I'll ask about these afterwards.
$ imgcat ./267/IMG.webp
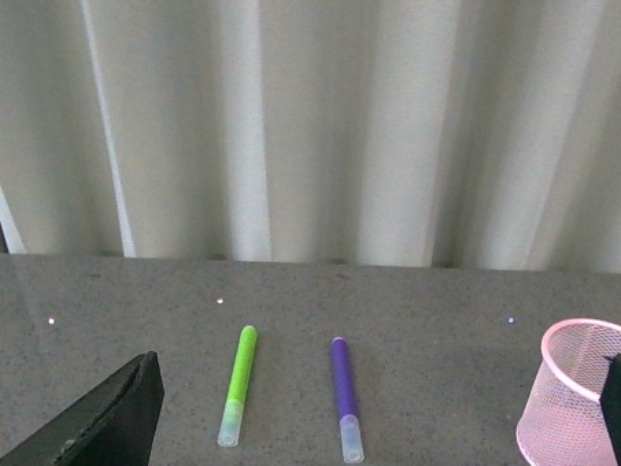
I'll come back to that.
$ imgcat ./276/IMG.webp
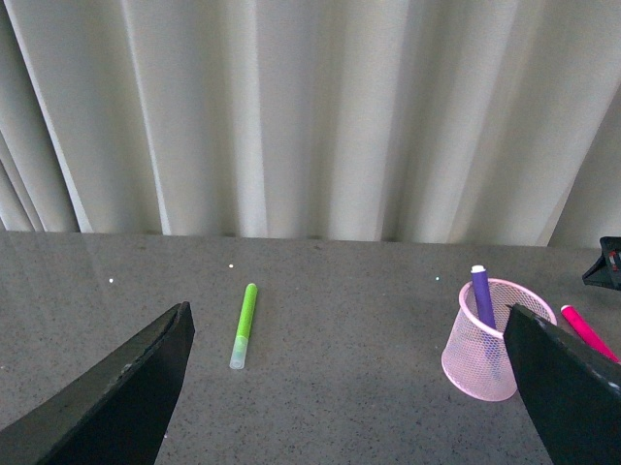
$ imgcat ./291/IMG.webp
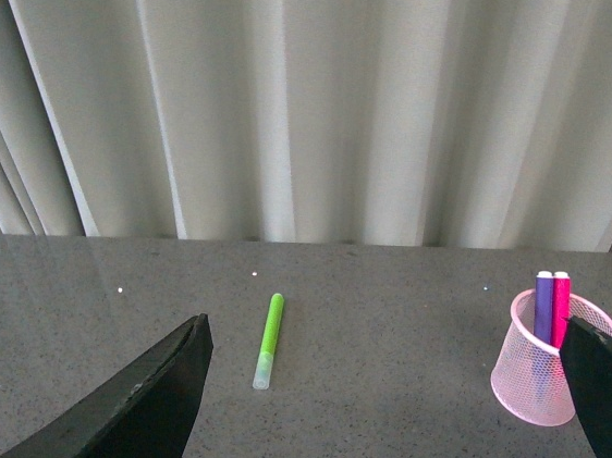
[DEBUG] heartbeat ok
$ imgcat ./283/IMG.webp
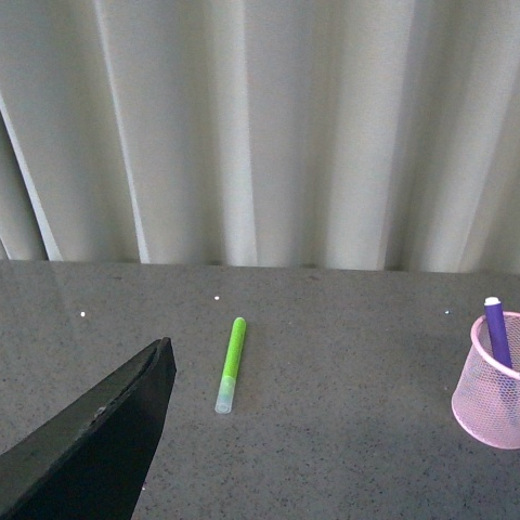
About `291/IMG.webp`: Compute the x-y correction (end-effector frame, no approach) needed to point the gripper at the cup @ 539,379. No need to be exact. Right 0.16m; down 0.22m.
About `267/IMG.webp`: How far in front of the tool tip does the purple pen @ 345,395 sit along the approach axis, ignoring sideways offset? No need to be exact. Approx. 0.27m.
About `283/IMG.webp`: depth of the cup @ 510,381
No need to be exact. Approx. 0.35m.
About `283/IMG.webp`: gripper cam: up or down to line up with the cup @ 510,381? Down.
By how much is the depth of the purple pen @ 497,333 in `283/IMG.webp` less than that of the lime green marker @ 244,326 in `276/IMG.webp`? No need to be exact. 0.07m.
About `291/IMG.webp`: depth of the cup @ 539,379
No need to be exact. Approx. 0.37m.
